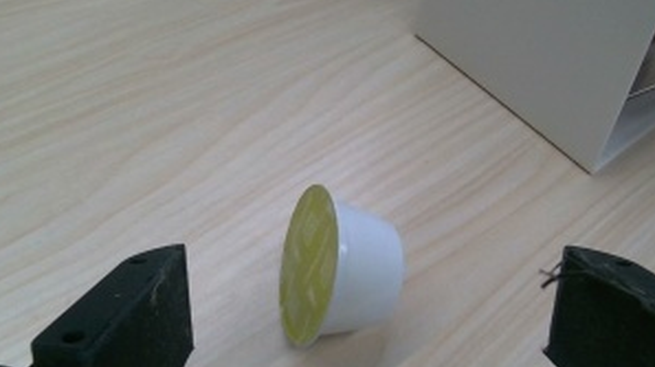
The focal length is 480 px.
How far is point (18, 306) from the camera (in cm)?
17.3
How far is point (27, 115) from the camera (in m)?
0.220
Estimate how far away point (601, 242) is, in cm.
20.7
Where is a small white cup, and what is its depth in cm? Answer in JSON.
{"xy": [343, 247], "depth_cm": 14.0}
